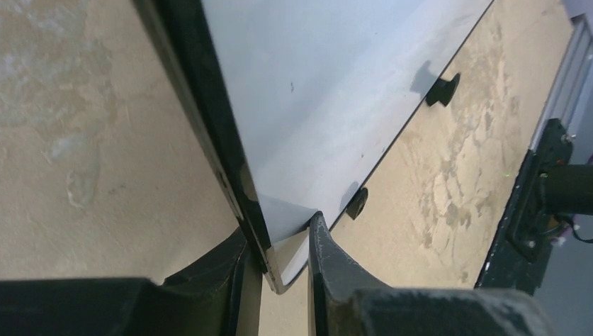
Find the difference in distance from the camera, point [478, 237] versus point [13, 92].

around 19.7 cm

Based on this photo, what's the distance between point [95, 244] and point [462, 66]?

around 37.2 cm

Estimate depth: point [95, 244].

around 16.8 cm

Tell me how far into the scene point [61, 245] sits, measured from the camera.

around 16.1 cm

